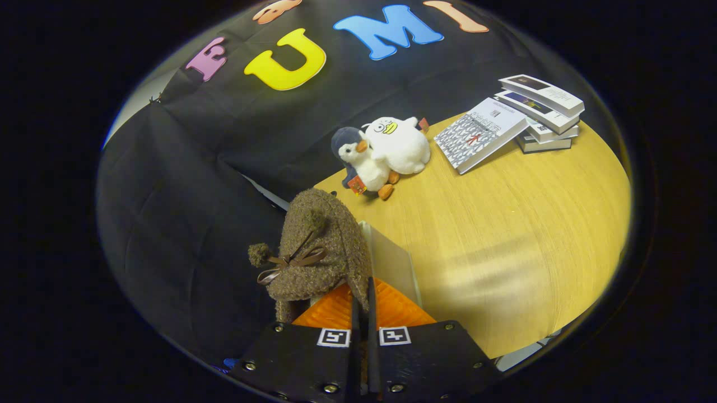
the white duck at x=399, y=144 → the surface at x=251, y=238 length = 88.6 centimetres
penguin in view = yes
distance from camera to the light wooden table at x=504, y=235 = 27.3 centimetres
